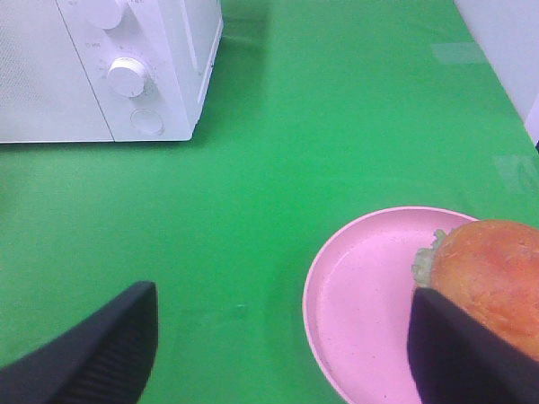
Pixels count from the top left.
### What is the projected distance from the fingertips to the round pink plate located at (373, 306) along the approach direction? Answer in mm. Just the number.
184

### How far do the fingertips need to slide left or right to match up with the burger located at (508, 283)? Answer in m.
right: 0.121

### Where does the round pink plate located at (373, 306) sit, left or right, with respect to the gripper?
right

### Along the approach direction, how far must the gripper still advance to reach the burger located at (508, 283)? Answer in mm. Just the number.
109

